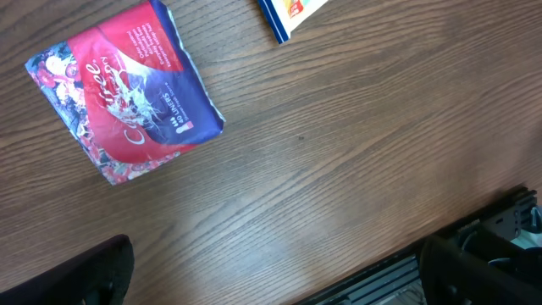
1. How far into the scene is the packet @ (117, 79), counting from the camera?
0.23 m.
2. If the end effector should aim straight at the packet @ (117, 79), what in-plane move is needed?
Left: 0.13 m, up: 0.03 m.
